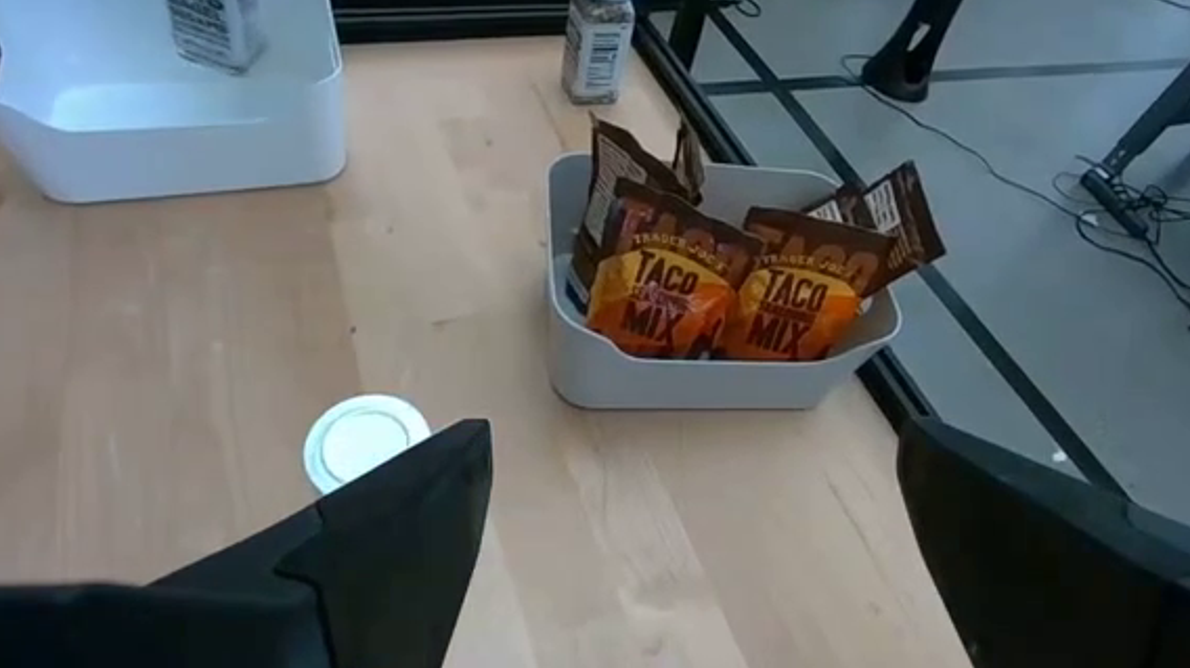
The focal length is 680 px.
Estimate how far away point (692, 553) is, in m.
0.35
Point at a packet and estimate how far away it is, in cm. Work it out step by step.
Position in the image: (677, 260)
Edges: (606, 252), (728, 311)
Size in the image = √((728 − 606)² + (311 − 252)²) = 136 px
Real size ≈ 7.5 cm
Distance = focal length × real size / size in the image = 680 × 7.5 / 136 = 37.5 cm
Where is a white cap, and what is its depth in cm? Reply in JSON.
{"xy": [376, 424], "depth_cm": 25.0}
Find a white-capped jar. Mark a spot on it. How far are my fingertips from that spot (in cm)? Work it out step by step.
Where the fingertips would meet: at (694, 445), depth ≈ 10.9 cm
White-capped jar: at (598, 32), depth ≈ 52.4 cm
Forward = object depth − fingertip depth = 52.4 − 10.9 = 41.5 cm
Right of the fingertips ≈ -3.4 cm
Down from the fingertips ≈ -25.0 cm
Total distance = √(forward² + right² + down²) = √(41.5² + (-3.4)² + (-25.0)²) = 48.6 cm
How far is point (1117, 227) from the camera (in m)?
2.13
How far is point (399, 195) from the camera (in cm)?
47.2
